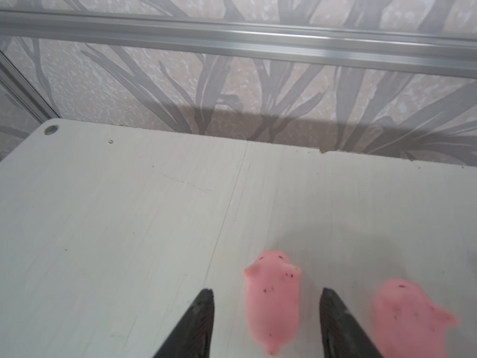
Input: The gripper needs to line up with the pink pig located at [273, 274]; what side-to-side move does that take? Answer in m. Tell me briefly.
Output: About 0.004 m right.
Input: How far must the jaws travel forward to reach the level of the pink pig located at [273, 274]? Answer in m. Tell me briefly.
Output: 0.026 m in the pointing direction.
